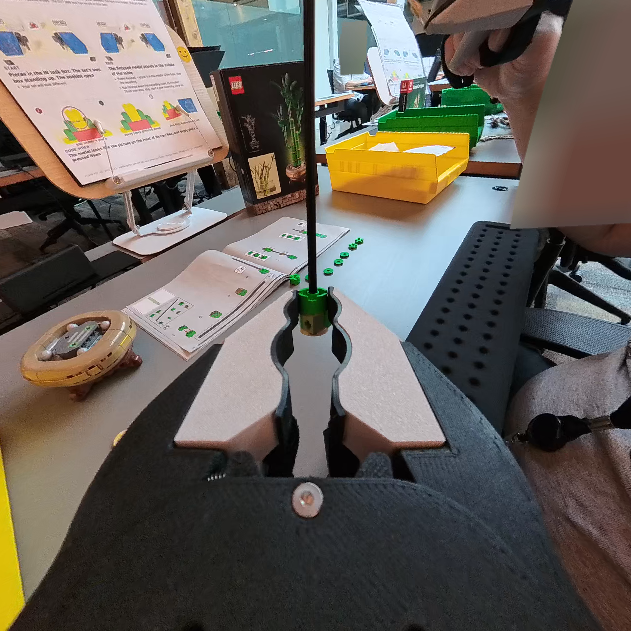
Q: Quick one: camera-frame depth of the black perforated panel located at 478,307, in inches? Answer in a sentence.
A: The estimated depth of the black perforated panel located at 478,307 from the camera is 12.2 inches.
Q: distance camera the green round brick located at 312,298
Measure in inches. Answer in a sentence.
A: From the viewpoint of this photo, the green round brick located at 312,298 is 5.3 inches away.
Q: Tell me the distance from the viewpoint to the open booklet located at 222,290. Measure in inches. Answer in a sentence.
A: Looking through the camera, the open booklet located at 222,290 is about 16.2 inches away.
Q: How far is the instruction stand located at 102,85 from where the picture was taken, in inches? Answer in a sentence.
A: Seen from the camera, the instruction stand located at 102,85 lies at a depth of 16.8 inches.
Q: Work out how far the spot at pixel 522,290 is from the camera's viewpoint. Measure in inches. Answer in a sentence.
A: Along the camera's viewing axis, the spot at pixel 522,290 is 12.9 inches out.
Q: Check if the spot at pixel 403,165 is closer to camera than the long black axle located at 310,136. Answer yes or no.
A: No.
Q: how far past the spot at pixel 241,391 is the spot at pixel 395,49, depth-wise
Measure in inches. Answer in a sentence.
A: The extra depth of the spot at pixel 395,49 over the spot at pixel 241,391 is 46.0 inches.
